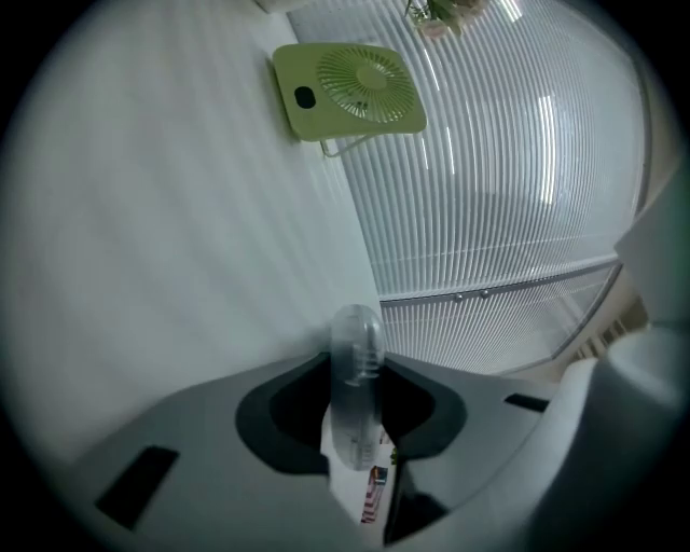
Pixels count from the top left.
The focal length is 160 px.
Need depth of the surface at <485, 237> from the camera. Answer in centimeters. 38cm
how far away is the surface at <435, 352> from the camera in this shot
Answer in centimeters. 77cm
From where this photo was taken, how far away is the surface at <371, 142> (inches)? 12in
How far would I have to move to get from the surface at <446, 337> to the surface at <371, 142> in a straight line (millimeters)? 821mm
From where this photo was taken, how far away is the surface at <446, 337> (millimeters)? 678mm
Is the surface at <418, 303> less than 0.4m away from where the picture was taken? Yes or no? no
